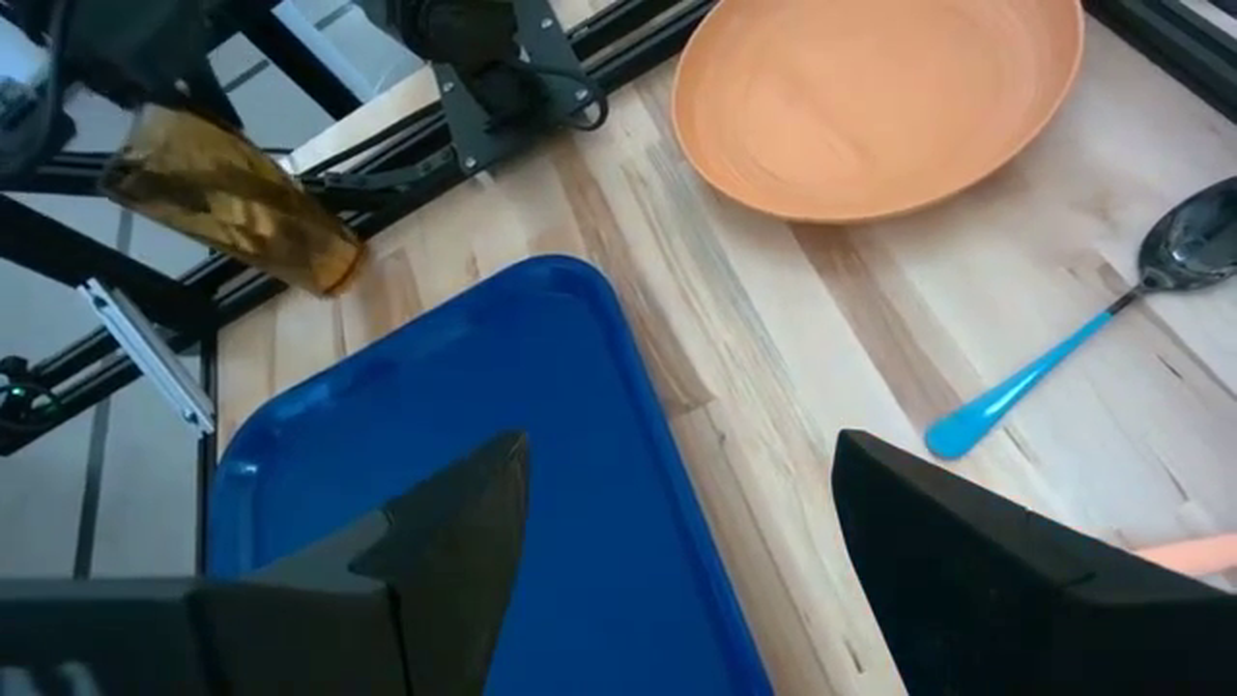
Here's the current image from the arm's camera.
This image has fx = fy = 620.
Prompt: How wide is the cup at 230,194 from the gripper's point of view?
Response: ~0.080 meters

